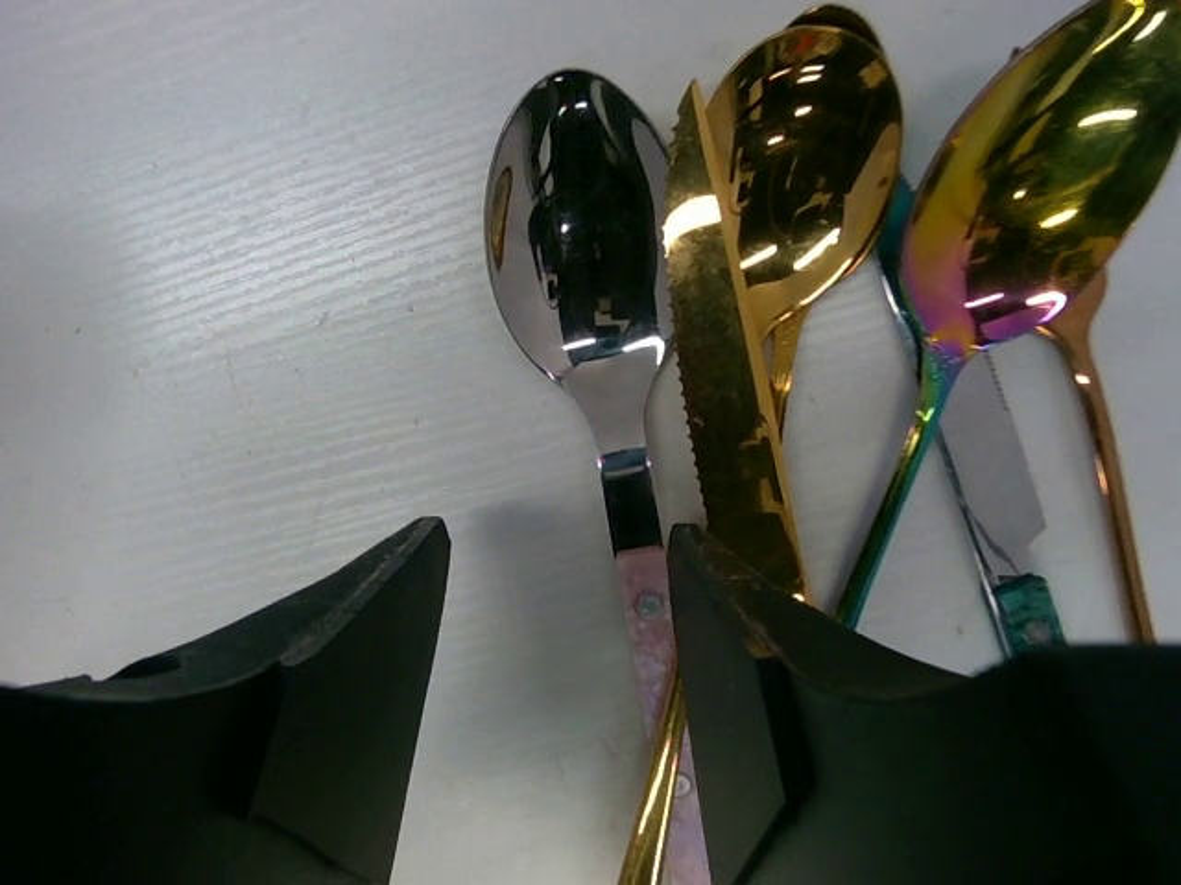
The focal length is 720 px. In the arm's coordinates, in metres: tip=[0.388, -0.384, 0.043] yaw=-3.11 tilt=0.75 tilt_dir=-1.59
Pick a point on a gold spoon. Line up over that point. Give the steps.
Gold spoon: at (1067, 330)
Spot straight below the gripper: (556, 518)
Gap right in the image ≈ 0.109 m
Gap up in the image ≈ 0.042 m
Image right, in the arm's axes = (cos(yaw), sin(yaw)) = (cos(-3.11), sin(-3.11)) = (-1.000, -0.032)
Image up, in the arm's axes = (-sin(yaw), cos(yaw)) = (0.032, -1.000)
Move = gap right * image right + gap up * image up = 0.109 * (-1.000, -0.032) + 0.042 * (0.032, -1.000) = (-0.108, -0.045) m
New position = tip + move = (0.388, -0.384) + (-0.108, -0.045) = (0.280, -0.429) m
Length of the move = sqrt((-0.108)^2 + (-0.045)^2) = 0.117 m
Lined up already (within 0.02 m)? 0.117 >= 0.02, so no
